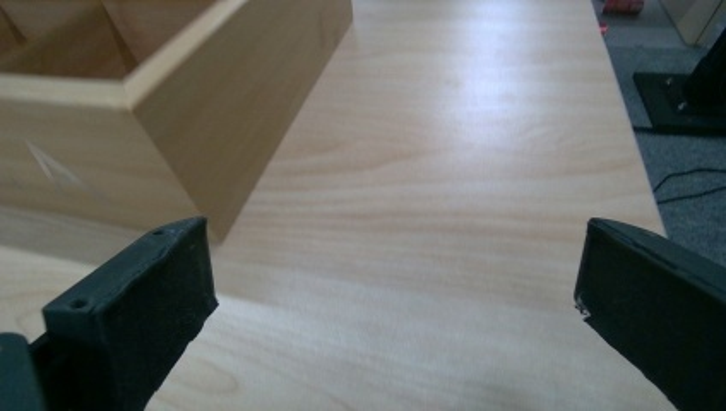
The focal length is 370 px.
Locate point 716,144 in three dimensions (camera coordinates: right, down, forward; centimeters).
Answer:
(104.2, -18.1, 108.3)

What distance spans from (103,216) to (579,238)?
219mm

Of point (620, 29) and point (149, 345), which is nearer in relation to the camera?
point (149, 345)

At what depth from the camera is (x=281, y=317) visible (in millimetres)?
148

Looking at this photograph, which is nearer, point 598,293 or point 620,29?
point 598,293

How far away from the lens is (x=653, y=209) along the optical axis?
0.526 ft

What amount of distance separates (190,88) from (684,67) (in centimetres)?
176.7

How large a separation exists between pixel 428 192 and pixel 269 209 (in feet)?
0.257

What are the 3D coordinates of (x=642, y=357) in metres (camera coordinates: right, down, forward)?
(0.054, 0.029, 0.070)

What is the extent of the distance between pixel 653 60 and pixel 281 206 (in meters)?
1.720

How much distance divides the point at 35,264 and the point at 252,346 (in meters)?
0.121

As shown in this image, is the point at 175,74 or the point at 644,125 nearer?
the point at 175,74

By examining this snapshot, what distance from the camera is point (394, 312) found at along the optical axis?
5.67 inches

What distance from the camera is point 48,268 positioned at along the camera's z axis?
0.173 metres

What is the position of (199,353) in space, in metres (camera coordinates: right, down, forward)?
(-0.062, 0.056, 0.142)

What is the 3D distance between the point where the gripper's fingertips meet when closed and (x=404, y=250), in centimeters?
5.1

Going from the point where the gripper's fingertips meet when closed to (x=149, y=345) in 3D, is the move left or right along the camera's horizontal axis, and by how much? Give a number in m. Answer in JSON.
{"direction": "left", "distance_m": 0.046}

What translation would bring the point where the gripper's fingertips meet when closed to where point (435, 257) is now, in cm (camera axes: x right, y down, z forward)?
(2.2, 1.3, 4.5)

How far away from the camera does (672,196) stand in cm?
98.9

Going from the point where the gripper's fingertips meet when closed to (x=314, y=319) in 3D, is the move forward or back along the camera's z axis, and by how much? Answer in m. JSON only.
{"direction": "forward", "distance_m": 0.034}

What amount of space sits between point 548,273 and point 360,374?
0.273 ft

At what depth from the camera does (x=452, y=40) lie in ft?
0.879

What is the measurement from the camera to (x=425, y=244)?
6.39 inches

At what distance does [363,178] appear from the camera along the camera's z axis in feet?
0.626

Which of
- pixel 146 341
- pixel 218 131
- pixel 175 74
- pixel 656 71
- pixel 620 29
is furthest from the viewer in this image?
pixel 620 29

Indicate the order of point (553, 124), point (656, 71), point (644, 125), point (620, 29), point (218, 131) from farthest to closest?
point (620, 29) > point (656, 71) > point (644, 125) > point (553, 124) > point (218, 131)

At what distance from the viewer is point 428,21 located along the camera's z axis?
29.1 centimetres
